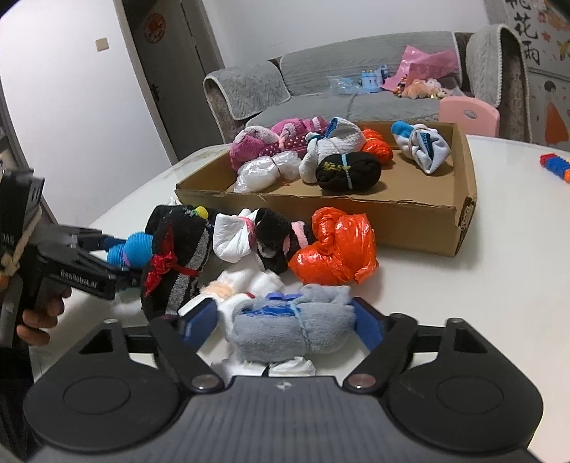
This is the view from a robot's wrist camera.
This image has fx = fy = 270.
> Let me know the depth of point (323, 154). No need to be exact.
29 centimeters
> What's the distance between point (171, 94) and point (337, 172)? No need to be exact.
251 centimeters
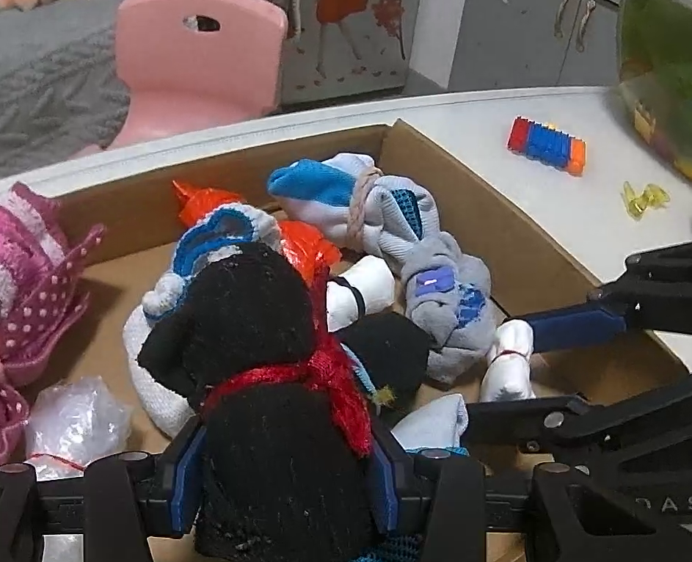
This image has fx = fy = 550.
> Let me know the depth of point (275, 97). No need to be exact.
73 centimeters
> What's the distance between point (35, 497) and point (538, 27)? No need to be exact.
131 centimeters
